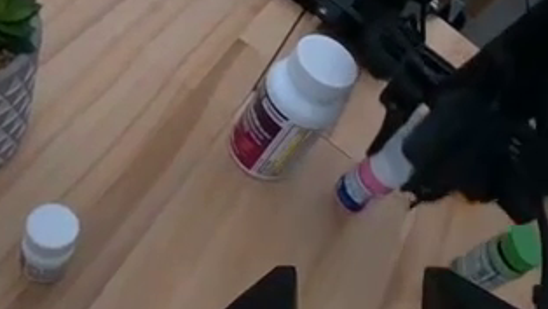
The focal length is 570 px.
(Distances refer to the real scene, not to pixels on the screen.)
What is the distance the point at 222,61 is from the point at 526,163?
37.2 cm

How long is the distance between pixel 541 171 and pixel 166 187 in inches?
12.76

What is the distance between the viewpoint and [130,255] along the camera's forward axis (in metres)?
0.43

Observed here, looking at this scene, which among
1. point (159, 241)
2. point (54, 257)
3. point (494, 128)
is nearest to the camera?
point (494, 128)

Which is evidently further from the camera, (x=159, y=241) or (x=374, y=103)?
(x=374, y=103)

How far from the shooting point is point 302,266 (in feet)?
1.59

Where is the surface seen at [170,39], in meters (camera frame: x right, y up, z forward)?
(-0.109, 0.121, 0.622)

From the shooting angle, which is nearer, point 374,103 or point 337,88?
point 337,88

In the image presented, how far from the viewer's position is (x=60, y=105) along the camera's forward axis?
20.62 inches

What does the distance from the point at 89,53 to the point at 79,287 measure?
237mm

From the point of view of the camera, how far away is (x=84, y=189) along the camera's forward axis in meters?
0.49

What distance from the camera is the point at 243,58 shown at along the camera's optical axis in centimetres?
65.4

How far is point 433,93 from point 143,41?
0.32 m

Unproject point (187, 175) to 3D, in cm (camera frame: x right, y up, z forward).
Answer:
(-8.0, -2.1, 53.9)

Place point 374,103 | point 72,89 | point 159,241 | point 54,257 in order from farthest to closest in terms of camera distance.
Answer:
point 374,103 > point 72,89 > point 159,241 > point 54,257

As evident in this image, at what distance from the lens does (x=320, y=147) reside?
568mm

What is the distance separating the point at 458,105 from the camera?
375 mm

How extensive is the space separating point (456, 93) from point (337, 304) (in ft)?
0.68

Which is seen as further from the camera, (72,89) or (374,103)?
(374,103)

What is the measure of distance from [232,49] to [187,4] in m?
0.07

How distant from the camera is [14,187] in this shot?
1.528 feet

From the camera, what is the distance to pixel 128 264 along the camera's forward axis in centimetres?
42.3

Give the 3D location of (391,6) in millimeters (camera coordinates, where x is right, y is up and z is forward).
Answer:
(149, 186, 717)
